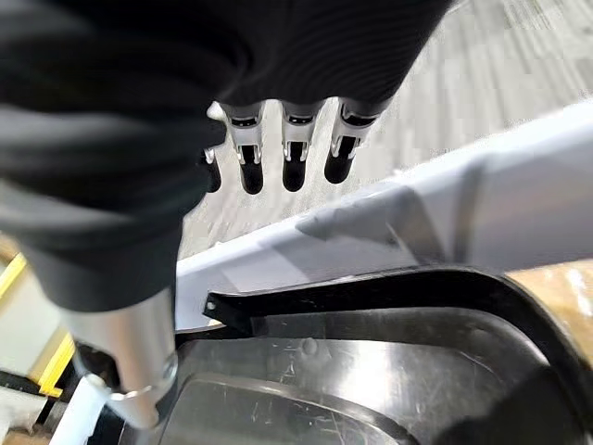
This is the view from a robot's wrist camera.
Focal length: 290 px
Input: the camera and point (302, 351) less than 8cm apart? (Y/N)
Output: N
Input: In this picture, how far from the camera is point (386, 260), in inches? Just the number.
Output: 5.7
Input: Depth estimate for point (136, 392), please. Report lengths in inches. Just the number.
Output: 2.8
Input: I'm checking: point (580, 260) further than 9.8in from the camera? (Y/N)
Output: N
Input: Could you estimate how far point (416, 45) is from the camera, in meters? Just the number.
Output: 0.065
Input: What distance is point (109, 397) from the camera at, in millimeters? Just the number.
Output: 71
